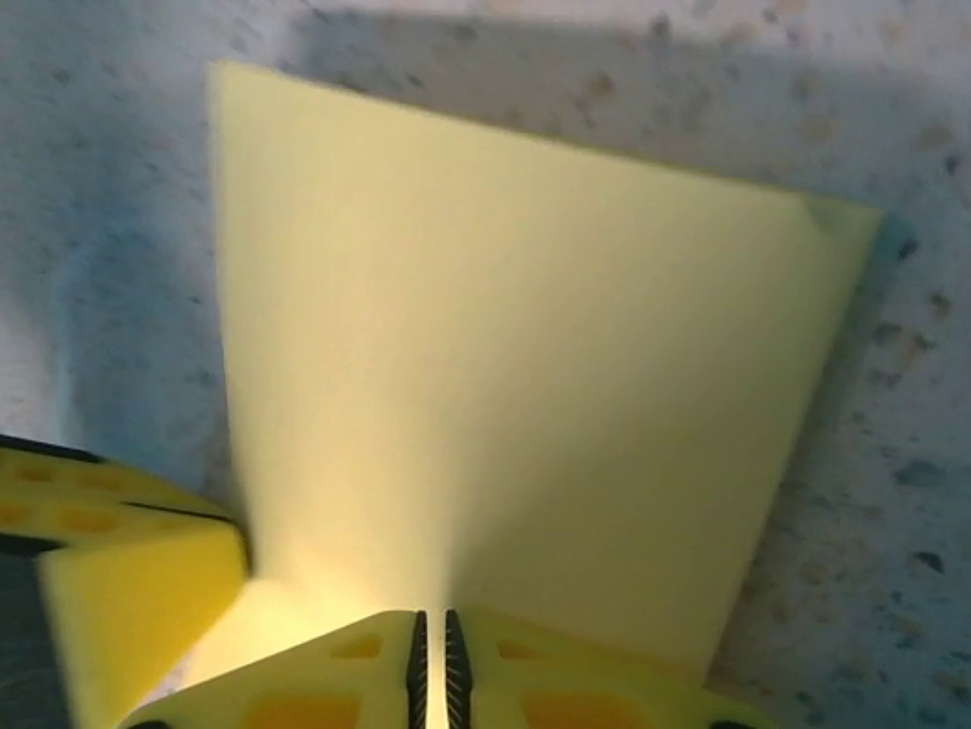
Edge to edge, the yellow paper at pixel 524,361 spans 2.6 inches.
